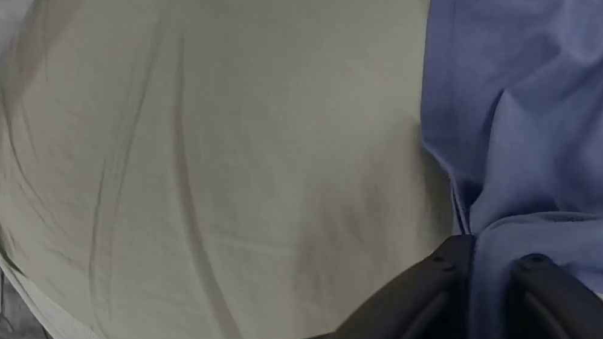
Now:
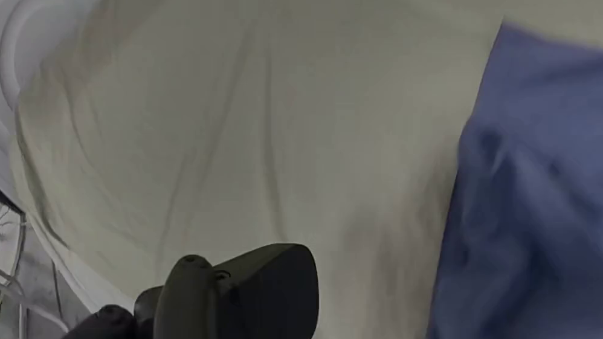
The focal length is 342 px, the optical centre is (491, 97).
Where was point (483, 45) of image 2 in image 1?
[416, 0]
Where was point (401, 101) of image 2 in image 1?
[321, 71]
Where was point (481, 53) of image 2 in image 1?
[413, 8]
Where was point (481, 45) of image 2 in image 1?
[414, 0]
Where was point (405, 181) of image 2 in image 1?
[326, 166]
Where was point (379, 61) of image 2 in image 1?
[298, 28]
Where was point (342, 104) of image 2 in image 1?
[257, 82]
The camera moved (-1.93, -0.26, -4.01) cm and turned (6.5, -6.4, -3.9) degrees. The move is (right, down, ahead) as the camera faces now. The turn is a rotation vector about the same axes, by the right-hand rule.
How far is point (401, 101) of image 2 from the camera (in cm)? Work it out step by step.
Match in image 1: (321, 71)
Lens distortion: too large to triangulate
Estimated depth ≈ 27.0 cm
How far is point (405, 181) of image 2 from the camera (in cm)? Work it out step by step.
Match in image 1: (326, 166)
Lens distortion: too large to triangulate
Estimated depth ≈ 22.6 cm
